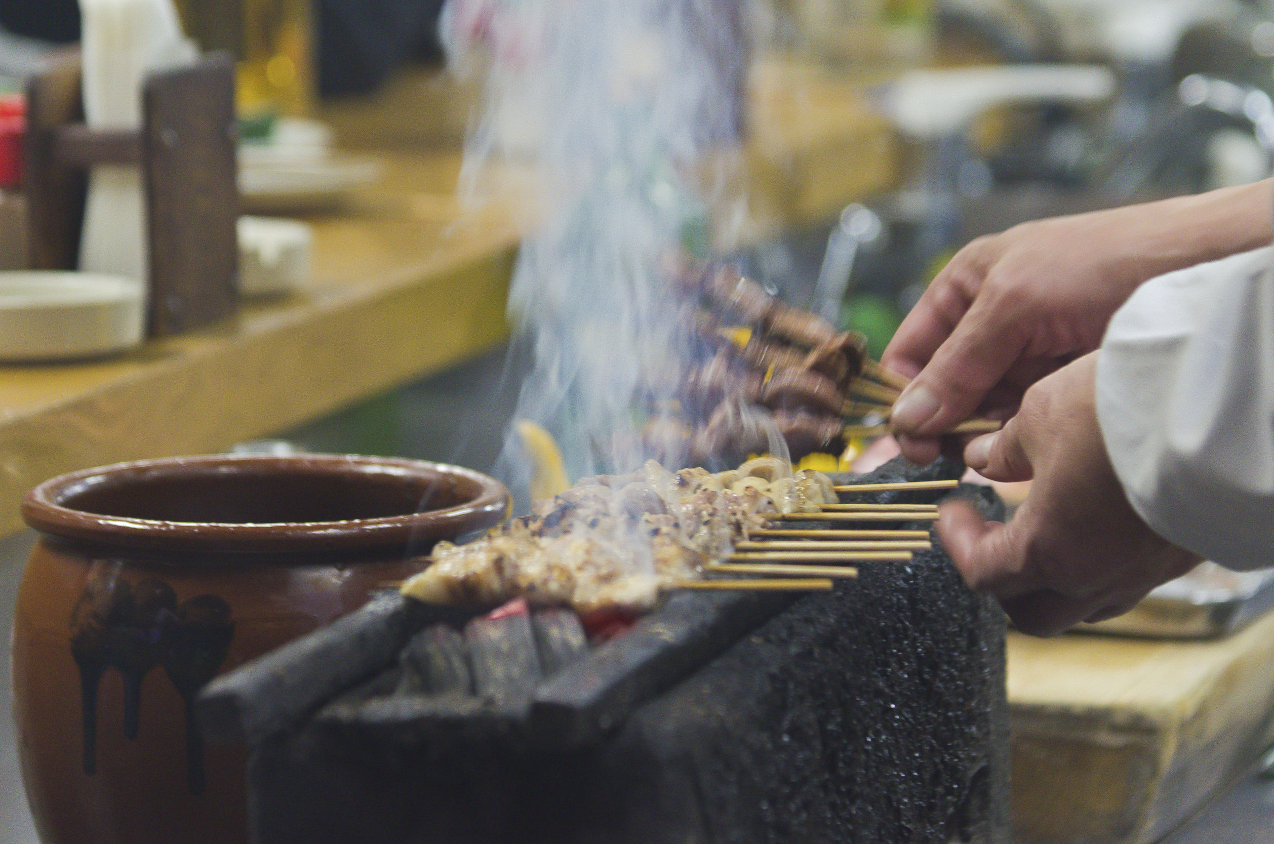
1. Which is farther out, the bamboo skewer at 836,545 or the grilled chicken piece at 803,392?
grilled chicken piece
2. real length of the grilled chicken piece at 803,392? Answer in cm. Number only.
3.9
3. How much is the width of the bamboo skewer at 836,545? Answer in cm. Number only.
0.3
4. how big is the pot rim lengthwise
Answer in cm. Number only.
18.0
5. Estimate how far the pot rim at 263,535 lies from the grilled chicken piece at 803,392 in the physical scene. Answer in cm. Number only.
33.0
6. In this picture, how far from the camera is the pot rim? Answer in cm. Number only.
75.2
